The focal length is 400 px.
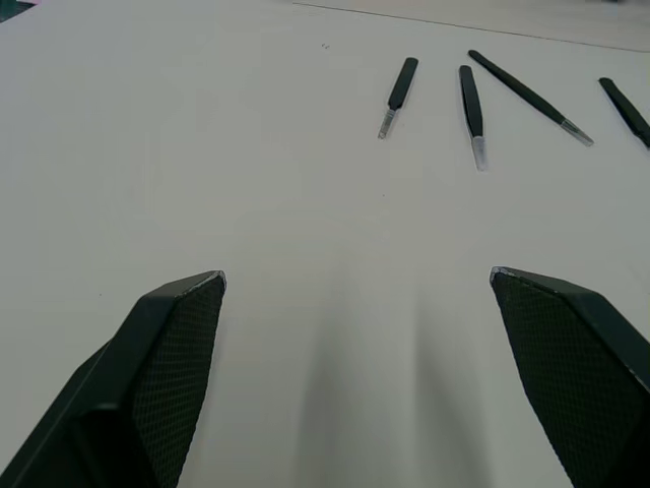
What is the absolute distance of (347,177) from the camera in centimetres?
19.8

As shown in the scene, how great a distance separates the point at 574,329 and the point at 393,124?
0.18 meters

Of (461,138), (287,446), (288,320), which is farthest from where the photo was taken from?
(461,138)

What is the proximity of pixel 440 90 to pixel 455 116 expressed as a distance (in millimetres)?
30

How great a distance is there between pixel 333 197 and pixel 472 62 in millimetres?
181

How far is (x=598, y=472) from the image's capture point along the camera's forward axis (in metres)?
0.06

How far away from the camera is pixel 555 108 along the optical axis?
24.9 cm

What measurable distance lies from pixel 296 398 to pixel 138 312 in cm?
7.0

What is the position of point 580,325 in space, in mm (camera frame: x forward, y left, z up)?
(67, -44, -14)

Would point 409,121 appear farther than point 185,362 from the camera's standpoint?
Yes

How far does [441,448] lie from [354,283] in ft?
0.21

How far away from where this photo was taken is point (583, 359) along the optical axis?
67 mm

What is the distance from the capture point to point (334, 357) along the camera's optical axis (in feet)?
0.44

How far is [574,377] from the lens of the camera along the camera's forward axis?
0.07 meters

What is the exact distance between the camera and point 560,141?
0.740ft

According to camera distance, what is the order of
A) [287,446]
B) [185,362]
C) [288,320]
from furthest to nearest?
1. [288,320]
2. [287,446]
3. [185,362]

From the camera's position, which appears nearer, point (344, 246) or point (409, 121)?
point (344, 246)

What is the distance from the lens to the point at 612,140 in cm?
22.8

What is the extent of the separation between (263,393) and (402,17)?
33.4cm

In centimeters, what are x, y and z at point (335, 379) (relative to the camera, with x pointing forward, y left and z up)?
(13.0, -0.4, -4.5)

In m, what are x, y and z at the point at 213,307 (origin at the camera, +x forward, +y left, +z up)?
(0.096, 0.026, -0.016)

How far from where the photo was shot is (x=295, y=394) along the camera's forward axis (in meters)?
0.13

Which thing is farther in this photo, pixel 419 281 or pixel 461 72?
pixel 461 72
